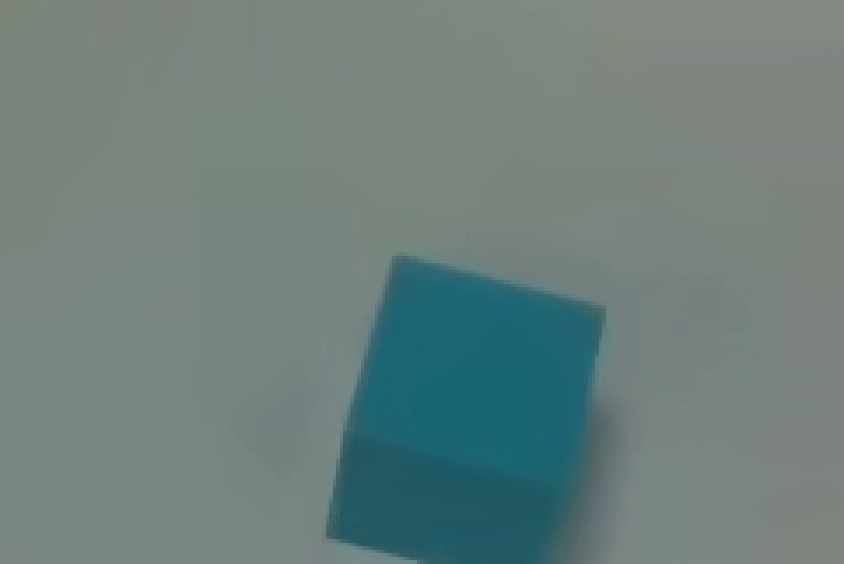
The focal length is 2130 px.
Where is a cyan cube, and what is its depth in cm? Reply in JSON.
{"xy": [471, 422], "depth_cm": 37.6}
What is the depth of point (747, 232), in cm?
45.3
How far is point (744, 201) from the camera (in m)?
0.459
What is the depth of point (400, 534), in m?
0.394
